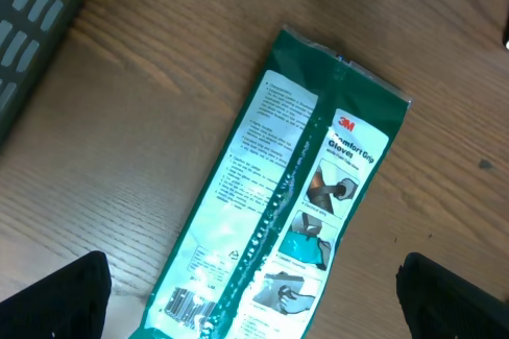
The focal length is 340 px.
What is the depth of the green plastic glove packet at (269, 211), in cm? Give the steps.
Real span ≈ 12.8 cm
Edge pixels: (206, 181), (338, 245)
Span in the image = √((338 − 206)² + (245 − 181)²) = 147 px
Distance = focal length × real span ÷ span in the image = 340 × 12.8 ÷ 147 = 29.6 cm
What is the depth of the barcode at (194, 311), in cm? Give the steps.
Real span ≈ 3.4 cm
Edge pixels: (170, 299), (207, 318)
Span in the image = √((207 − 170)² + (318 − 299)²) = 42 px
Distance = focal length × real span ÷ span in the image = 340 × 3.4 ÷ 42 = 27.5 cm
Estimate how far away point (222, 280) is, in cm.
27.9
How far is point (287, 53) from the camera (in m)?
0.293
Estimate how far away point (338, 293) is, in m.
0.336
